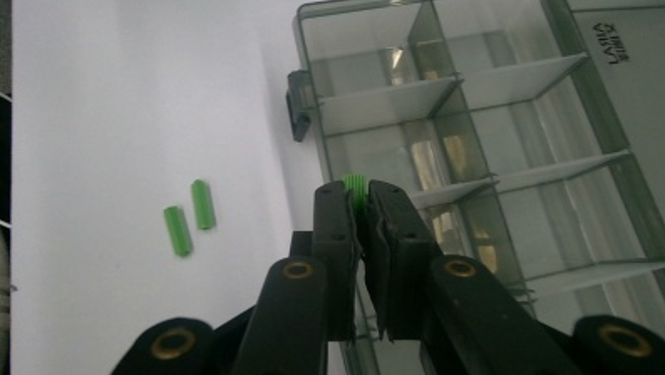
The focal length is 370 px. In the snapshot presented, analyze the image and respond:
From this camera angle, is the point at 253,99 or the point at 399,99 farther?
the point at 253,99

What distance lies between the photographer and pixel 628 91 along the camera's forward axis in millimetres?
197

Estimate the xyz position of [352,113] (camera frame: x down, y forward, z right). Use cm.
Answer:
(-3.5, 17.3, 0.9)

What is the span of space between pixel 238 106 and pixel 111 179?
0.249ft

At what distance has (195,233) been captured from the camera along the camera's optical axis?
0.593 ft

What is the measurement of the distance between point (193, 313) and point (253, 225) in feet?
0.17

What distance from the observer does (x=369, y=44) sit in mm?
204

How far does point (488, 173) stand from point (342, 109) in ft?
0.23

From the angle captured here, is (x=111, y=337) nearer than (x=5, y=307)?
Yes

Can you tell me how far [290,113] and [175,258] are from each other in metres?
0.09

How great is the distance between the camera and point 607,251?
0.620ft

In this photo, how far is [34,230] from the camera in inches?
6.92

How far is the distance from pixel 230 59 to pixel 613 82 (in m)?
0.21

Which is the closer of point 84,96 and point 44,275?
point 44,275

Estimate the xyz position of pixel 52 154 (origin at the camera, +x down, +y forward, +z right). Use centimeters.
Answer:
(-1.7, 18.5, -14.6)

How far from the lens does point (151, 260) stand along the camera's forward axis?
17.6cm

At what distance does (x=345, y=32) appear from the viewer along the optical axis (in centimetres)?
18.8

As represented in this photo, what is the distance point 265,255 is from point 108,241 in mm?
78

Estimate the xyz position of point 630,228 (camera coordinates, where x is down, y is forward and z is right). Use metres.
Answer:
(0.021, 0.190, 0.154)

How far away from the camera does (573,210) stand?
7.67 inches

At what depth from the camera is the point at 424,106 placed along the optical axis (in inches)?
7.25
